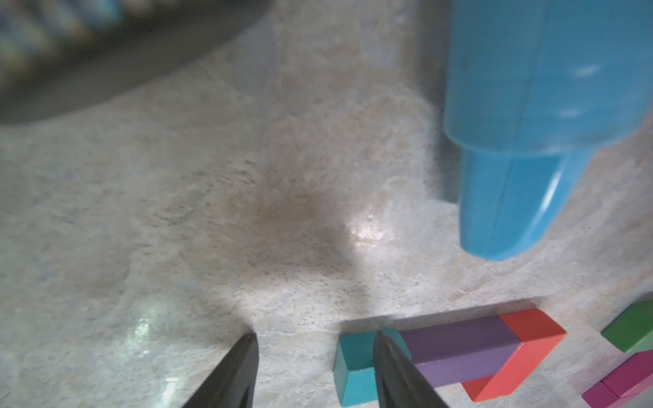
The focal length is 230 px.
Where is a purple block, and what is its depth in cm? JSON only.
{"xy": [459, 352], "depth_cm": 10.5}
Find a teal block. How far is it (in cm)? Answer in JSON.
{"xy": [354, 380], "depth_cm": 9.7}
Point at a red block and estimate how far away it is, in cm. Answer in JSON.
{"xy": [540, 333], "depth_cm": 11.5}
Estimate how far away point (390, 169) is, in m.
0.07
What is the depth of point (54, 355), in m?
0.08
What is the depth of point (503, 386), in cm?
13.6
